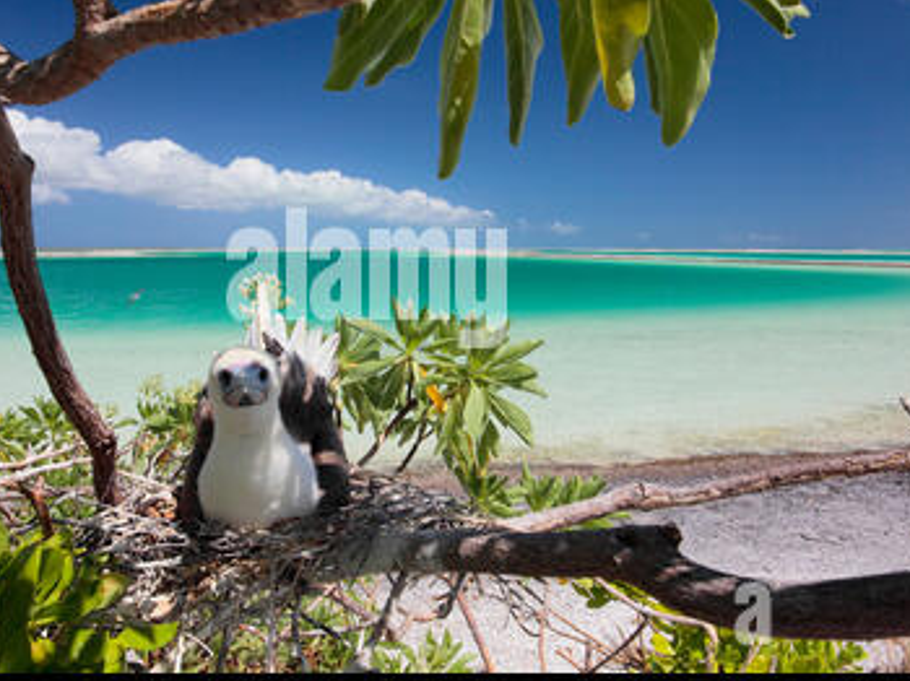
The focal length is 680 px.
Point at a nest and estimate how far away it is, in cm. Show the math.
Location: (256, 557)
Endpoints: (84, 547), (479, 521)
Apparent span = √((479 − 84)² + (547 − 521)²) = 396 px
Actual span ≈ 43.3 cm
Distance = focal length × actual span ÷ apparent span = 680 × 43.3 ÷ 396 = 74.4 cm
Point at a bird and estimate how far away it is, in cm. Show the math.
Location: (266, 427)
Endpoints: (248, 526), (274, 287)
Apparent span = √((274 − 248)² + (526 − 287)²) = 240 px
Actual span ≈ 27.9 cm
Distance = focal length × actual span ÷ apparent span = 680 × 27.9 ÷ 240 = 79.0 cm
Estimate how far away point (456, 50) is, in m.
1.06
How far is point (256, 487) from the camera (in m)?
0.78
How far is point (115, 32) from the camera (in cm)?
56.7
